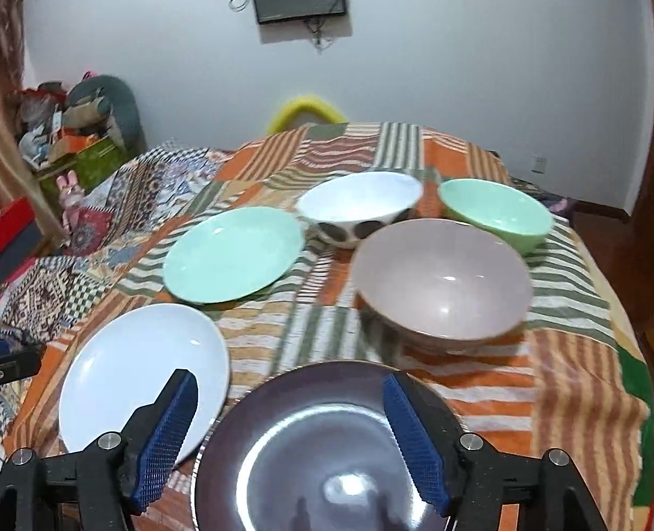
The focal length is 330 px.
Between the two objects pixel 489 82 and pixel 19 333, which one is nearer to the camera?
pixel 19 333

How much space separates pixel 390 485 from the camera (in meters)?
0.174

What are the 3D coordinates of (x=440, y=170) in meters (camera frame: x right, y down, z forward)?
(0.230, -0.193, 0.609)

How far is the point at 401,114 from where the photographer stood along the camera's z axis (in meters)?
1.429

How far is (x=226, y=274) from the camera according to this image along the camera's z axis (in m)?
0.370

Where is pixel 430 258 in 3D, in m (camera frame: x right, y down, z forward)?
(0.100, -0.008, 0.306)

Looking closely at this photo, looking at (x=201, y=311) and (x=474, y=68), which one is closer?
(x=201, y=311)

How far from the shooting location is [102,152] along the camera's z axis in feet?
4.149

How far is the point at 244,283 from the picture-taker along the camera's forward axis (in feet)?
1.152

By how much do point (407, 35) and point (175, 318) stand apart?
4.937 feet

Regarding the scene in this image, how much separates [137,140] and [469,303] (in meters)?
1.731

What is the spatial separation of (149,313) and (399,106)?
146.8cm

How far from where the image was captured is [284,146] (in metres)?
0.790

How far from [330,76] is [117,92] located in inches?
42.22

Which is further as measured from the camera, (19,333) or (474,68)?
(474,68)

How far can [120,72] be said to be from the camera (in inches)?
49.95

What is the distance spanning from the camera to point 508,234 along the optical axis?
0.286 meters

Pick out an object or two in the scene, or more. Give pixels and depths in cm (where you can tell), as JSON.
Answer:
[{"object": "worktop", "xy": [577, 394]}, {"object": "dark plate", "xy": [324, 489], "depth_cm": 17.8}]
